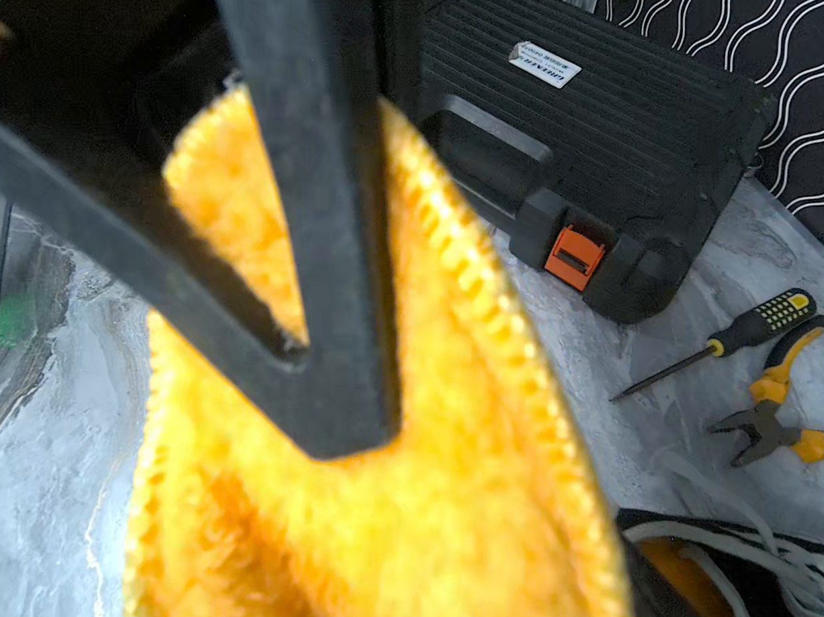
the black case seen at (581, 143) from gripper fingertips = 36.6 centimetres
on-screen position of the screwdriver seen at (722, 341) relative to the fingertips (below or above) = above
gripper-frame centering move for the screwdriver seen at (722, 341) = right by 24.2 centimetres, then down by 10.1 centimetres
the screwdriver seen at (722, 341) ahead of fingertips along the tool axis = 25.0 centimetres
